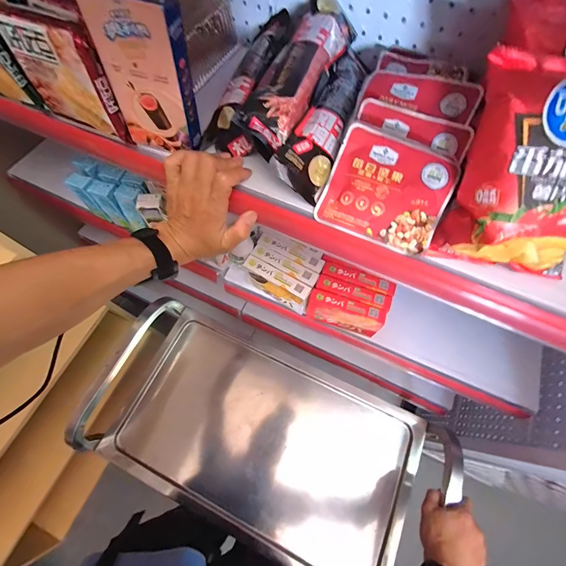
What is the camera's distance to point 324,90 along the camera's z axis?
0.371 meters

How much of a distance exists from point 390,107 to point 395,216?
0.468ft

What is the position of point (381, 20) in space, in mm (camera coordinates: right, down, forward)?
(136, -360, 395)

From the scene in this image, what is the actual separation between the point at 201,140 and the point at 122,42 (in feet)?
0.388

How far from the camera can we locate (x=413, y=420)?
759 millimetres

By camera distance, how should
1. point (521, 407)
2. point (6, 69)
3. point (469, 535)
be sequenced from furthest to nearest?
1. point (521, 407)
2. point (469, 535)
3. point (6, 69)

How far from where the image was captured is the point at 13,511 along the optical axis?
0.854 metres

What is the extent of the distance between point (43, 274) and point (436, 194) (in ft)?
1.352

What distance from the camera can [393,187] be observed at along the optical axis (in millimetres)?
319

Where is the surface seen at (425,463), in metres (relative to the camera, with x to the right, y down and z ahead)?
(0.342, 0.432, 0.690)

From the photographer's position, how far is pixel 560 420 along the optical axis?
59.3cm

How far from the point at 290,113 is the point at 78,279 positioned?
0.292 meters

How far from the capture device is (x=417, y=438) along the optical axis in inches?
28.88

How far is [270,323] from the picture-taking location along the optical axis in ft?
3.339

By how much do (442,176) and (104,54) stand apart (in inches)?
14.73

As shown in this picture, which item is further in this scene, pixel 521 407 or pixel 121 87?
pixel 521 407

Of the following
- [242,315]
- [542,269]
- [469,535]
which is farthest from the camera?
[242,315]

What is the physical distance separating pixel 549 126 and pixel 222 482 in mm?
1568

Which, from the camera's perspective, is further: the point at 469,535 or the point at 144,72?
the point at 469,535

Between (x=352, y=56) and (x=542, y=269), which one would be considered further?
(x=352, y=56)

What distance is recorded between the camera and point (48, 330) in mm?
292

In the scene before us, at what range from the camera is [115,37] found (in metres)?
0.278

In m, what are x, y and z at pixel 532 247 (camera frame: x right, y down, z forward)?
(0.233, -0.034, 0.269)
